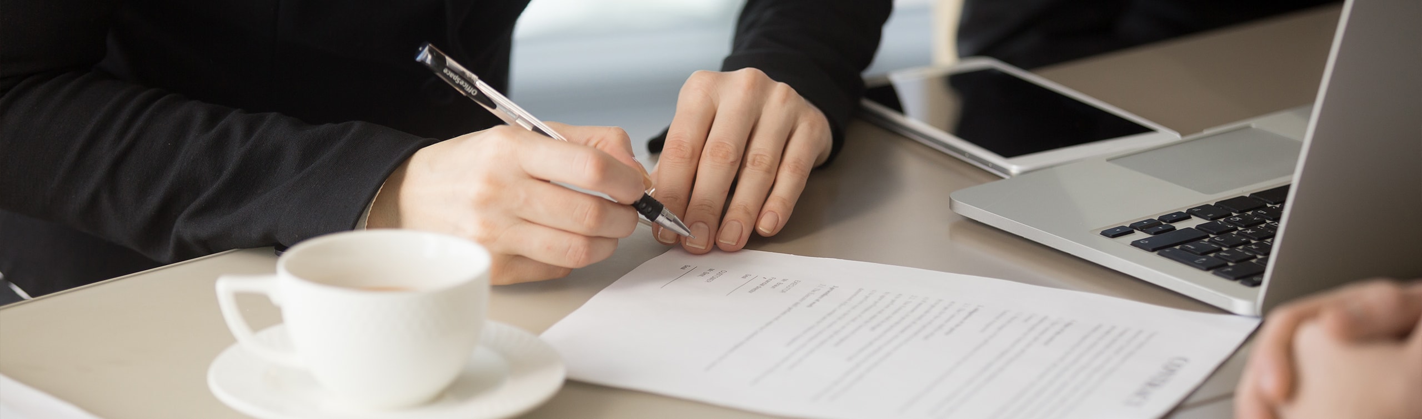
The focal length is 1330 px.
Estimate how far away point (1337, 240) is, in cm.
57.4
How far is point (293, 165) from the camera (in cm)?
63.0
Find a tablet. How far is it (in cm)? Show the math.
Location: (1004, 116)
Opposite edges: (865, 97), (1175, 139)
Size in the image = sqrt((1175 - 865)^2 + (139 - 97)^2) = 313 px
True size ≈ 20.6 cm
Distance = focal length * true size / size in the image = 1330 * 20.6 / 313 = 87.5 cm
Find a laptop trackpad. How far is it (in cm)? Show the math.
Location: (1219, 161)
Opposite edges: (1108, 161), (1297, 154)
Size in the image = sqrt((1297 - 1108)^2 + (161 - 154)^2) = 189 px
True size ≈ 11.0 cm
Distance = focal length * true size / size in the image = 1330 * 11.0 / 189 = 77.4 cm
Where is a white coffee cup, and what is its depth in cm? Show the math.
Location: (371, 313)
Opposite edges: (224, 313), (485, 310)
Size in the image = sqrt((485 - 224)^2 + (313 - 310)^2) = 261 px
True size ≈ 9.1 cm
Distance = focal length * true size / size in the image = 1330 * 9.1 / 261 = 46.4 cm
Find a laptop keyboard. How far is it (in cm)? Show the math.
Location: (1215, 235)
Opposite edges: (1101, 235), (1277, 230)
Size in the image = sqrt((1277 - 1101)^2 + (235 - 230)^2) = 176 px
True size ≈ 8.6 cm
Distance = focal length * true size / size in the image = 1330 * 8.6 / 176 = 65.0 cm
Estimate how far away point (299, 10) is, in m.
0.810
